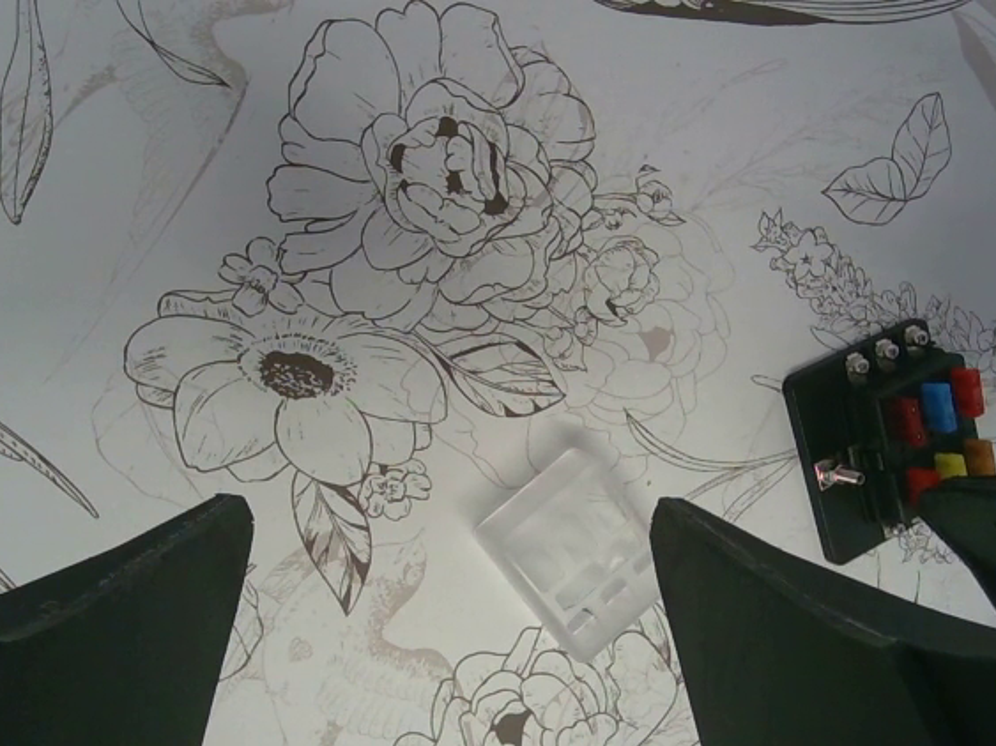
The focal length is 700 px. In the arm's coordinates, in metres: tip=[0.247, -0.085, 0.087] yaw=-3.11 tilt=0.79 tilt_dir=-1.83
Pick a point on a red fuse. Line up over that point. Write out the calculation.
Red fuse: pixel (965, 379)
Where the gripper would land: (368, 449)
Offset right in the picture ≈ 0.227 m
Offset up in the picture ≈ 0.022 m
Picture right, in the arm's axes = (cos(yaw), sin(yaw)) = (cos(-3.11), sin(-3.11)) = (-1.000, -0.032)
Picture up, in the arm's axes = (-sin(yaw), cos(yaw)) = (0.032, -1.000)
Move = offset right * picture right + offset up * picture up = 0.227 * (-1.000, -0.032) + 0.022 * (0.032, -1.000) = (-0.226, -0.029) m
Target = tip + move = (0.247, -0.085) + (-0.226, -0.029) = (0.021, -0.114) m
Length of the move = sqrt((-0.226)^2 + (-0.029)^2) = 0.228 m
Already lined up (within 0.02 m)? 0.228 >= 0.02, so no
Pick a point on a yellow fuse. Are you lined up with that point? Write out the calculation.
Yellow fuse: pixel (949, 464)
Where the gripper would land: (368, 449)
Offset right in the picture ≈ 0.221 m
Offset up in the picture ≈ -0.011 m
Picture right, in the arm's axes = (cos(yaw), sin(yaw)) = (cos(-3.11), sin(-3.11)) = (-1.000, -0.032)
Picture up, in the arm's axes = (-sin(yaw), cos(yaw)) = (0.032, -1.000)
Move = offset right * picture right + offset up * picture up = 0.221 * (-1.000, -0.032) + (-0.011) * (0.032, -1.000) = (-0.221, 0.004) m
Target = tip + move = (0.247, -0.085) + (-0.221, 0.004) = (0.026, -0.081) m
Length of the move = sqrt((-0.221)^2 + 0.004^2) = 0.221 m
Lined up (within 0.02 m)? 0.221 >= 0.02, so no
